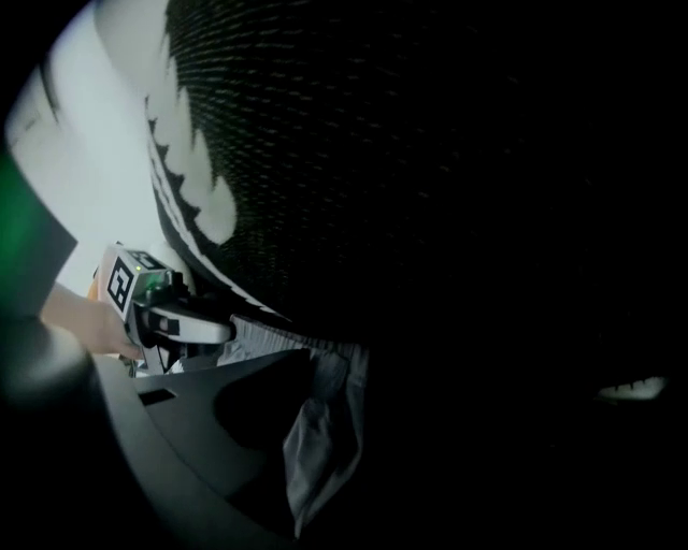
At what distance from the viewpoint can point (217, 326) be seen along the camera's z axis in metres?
0.139
